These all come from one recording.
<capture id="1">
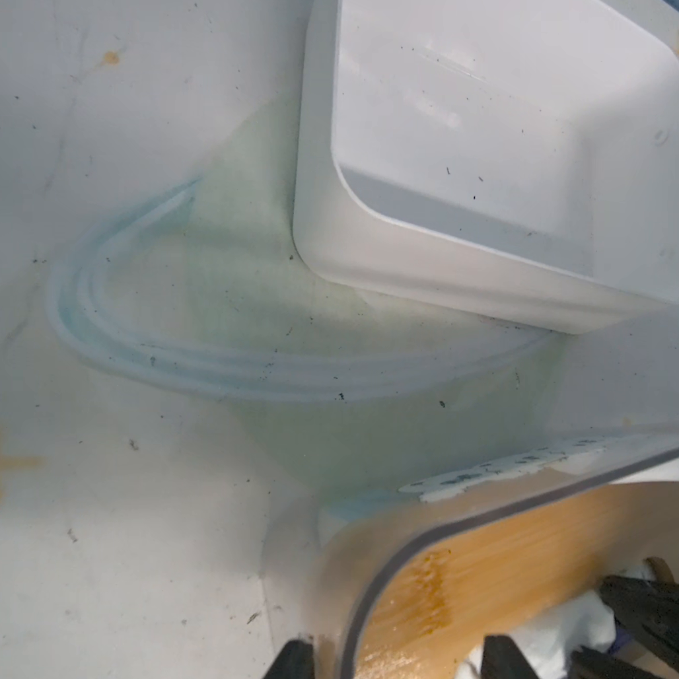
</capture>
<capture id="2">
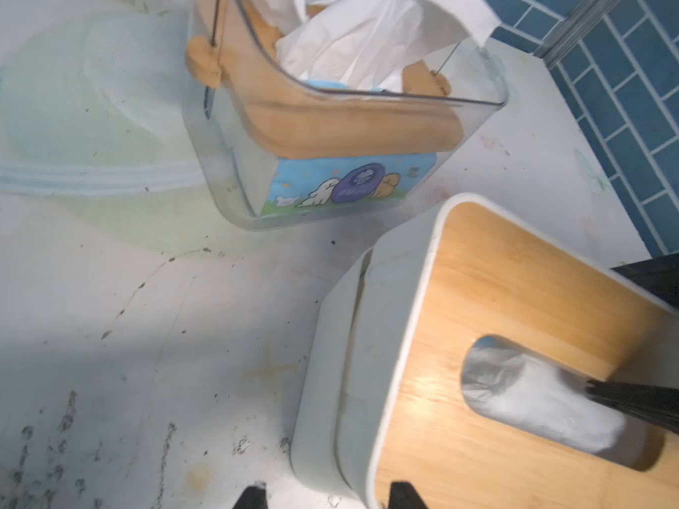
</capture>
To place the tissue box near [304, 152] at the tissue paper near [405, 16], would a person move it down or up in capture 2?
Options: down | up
up
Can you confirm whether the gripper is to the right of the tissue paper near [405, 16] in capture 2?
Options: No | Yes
No
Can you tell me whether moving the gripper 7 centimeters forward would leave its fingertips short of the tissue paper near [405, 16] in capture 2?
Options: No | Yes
Yes
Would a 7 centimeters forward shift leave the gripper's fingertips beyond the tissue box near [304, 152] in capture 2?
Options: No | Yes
No
